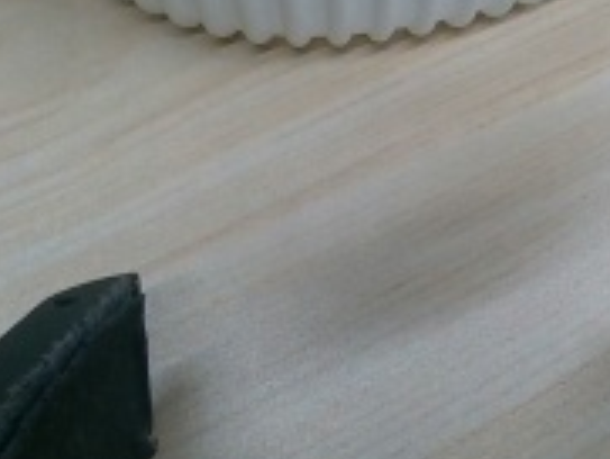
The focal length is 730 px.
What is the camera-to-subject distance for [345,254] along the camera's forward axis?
12.3cm

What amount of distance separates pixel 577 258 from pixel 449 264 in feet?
0.071

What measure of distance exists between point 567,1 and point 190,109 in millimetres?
79

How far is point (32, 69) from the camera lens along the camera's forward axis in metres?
0.151

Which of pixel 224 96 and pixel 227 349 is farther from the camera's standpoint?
pixel 224 96

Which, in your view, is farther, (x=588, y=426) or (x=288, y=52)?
(x=288, y=52)

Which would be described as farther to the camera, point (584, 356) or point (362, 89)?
point (362, 89)

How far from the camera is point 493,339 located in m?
0.113

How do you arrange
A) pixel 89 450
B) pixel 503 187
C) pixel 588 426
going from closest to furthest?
pixel 89 450
pixel 588 426
pixel 503 187

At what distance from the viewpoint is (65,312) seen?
83 millimetres

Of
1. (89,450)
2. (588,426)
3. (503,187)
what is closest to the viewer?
(89,450)

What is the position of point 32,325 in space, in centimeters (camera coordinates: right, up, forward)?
(-2.9, -1.0, 8.0)

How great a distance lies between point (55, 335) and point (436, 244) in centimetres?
6.6

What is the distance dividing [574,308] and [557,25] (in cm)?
6.2

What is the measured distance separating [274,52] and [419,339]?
0.216 feet

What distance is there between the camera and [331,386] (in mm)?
112

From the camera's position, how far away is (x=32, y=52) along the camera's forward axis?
6.03 inches

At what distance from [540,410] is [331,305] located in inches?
1.44

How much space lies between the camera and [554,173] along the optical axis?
12.8 cm

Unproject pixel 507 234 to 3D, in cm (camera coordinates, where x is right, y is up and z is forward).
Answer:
(3.5, -0.1, 12.2)

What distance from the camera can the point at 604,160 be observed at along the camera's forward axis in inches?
5.03

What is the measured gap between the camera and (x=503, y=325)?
11.4 cm

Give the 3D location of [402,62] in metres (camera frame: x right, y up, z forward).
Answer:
(0.019, 0.032, 0.143)
